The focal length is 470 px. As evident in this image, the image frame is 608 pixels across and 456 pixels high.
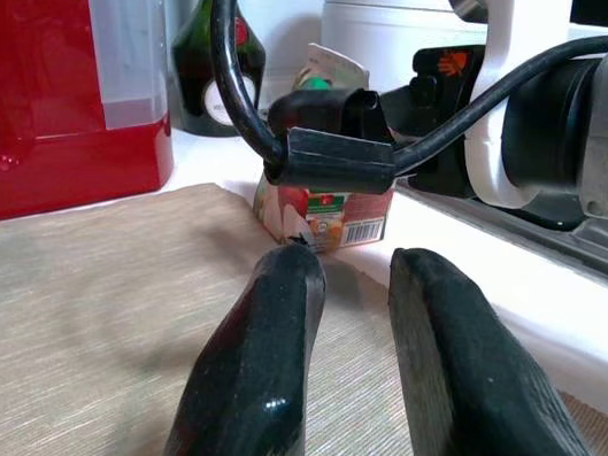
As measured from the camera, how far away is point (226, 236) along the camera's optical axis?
30.3cm

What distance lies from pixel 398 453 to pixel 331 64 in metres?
0.191

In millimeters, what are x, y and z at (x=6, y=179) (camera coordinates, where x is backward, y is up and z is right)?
(-296, 30, -187)

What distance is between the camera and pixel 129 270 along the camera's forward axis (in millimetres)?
258

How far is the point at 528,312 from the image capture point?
9.64 inches

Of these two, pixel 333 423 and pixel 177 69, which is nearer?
pixel 333 423

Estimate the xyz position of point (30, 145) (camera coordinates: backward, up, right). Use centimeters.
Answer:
(-29.8, 5.3, -17.4)

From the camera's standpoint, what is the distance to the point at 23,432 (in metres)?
0.164

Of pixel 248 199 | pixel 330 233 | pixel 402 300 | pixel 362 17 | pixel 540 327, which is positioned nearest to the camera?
pixel 402 300

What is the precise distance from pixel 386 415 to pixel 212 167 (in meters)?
0.300

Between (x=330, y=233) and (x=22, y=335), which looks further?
(x=330, y=233)

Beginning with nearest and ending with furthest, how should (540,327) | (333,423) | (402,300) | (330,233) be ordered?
1. (402,300)
2. (333,423)
3. (540,327)
4. (330,233)

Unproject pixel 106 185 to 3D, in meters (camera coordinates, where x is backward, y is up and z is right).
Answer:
(-0.337, 0.030, -0.142)

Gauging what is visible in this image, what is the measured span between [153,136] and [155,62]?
55 millimetres

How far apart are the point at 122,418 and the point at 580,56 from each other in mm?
205

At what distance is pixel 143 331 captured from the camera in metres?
0.211

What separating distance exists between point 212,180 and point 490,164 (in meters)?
0.269

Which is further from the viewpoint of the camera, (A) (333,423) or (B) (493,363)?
(A) (333,423)

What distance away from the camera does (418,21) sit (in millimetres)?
447

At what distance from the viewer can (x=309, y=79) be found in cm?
27.8

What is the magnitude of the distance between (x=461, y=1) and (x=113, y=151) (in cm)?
24.6

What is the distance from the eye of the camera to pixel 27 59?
279 millimetres

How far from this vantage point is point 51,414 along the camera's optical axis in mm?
170
